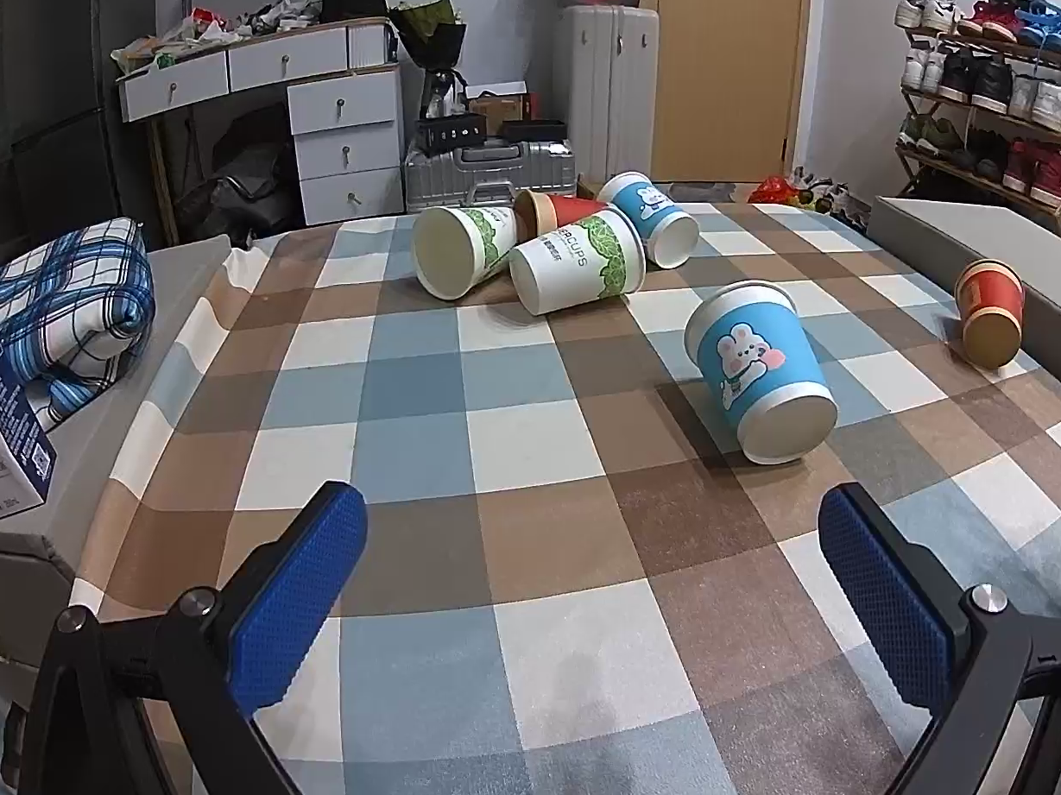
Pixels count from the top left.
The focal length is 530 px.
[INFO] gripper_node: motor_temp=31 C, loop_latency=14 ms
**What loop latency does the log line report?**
The log line reports a loop latency of 14 ms.

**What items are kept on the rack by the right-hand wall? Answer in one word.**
Shoes

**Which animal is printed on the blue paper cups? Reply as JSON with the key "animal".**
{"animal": "rabbit"}

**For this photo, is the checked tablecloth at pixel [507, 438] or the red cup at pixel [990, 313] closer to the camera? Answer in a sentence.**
For the checked tablecloth at pixel [507, 438] versus the red cup at pixel [990, 313], closer to the camera is the checked tablecloth.

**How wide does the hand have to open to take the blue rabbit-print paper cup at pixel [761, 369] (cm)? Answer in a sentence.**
The estimated width of the blue rabbit-print paper cup at pixel [761, 369] is 5.6 cm.

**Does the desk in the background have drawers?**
Yes, it has drawers.

